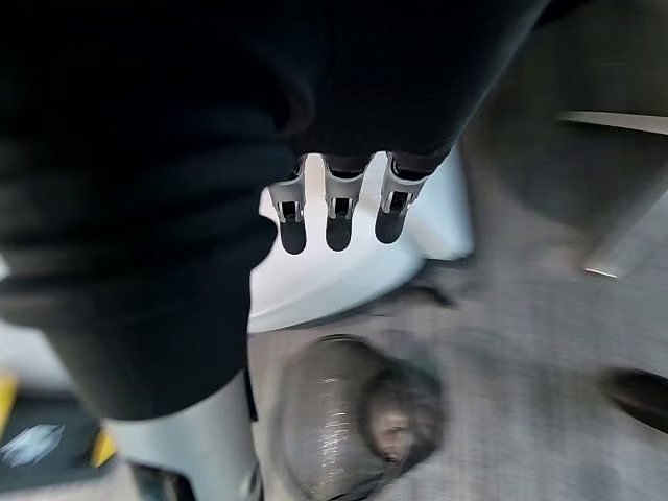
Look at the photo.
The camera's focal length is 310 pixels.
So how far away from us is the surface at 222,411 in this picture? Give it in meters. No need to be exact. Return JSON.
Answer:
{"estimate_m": 0.07}
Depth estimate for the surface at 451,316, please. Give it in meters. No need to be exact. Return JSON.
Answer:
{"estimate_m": 0.61}
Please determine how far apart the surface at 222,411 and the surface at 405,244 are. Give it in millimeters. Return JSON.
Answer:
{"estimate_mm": 386}
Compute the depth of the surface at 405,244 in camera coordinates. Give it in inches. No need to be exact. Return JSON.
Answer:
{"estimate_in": 17}
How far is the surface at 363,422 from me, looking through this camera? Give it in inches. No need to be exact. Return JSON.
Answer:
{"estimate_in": 25}
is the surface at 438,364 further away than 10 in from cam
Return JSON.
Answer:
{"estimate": true}
